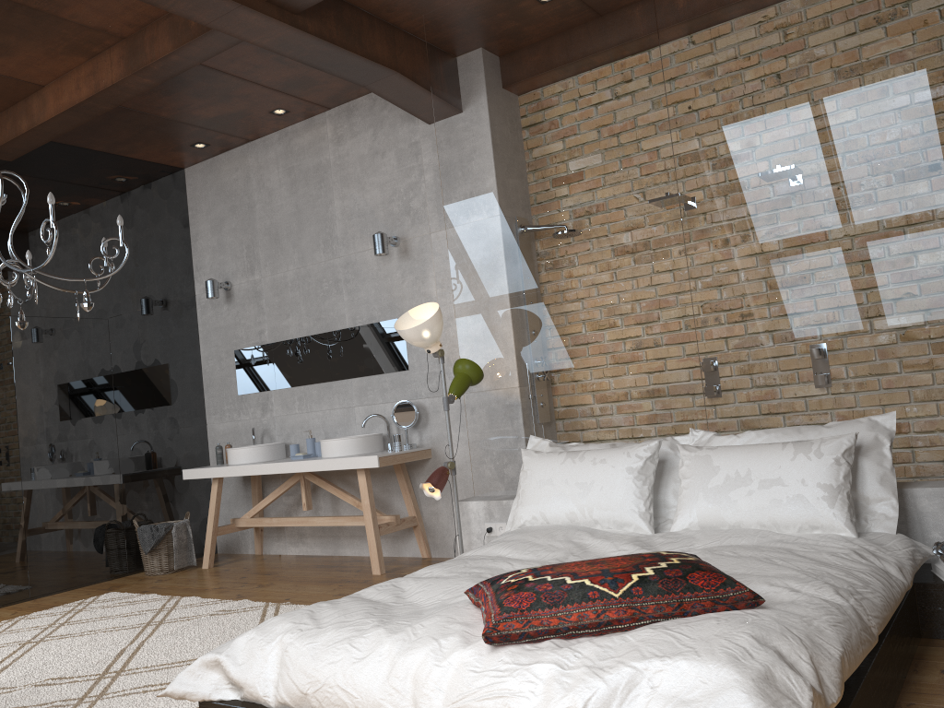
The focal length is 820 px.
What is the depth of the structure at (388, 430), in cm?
576.7
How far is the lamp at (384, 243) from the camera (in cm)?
575.2
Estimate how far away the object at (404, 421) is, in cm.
566.3
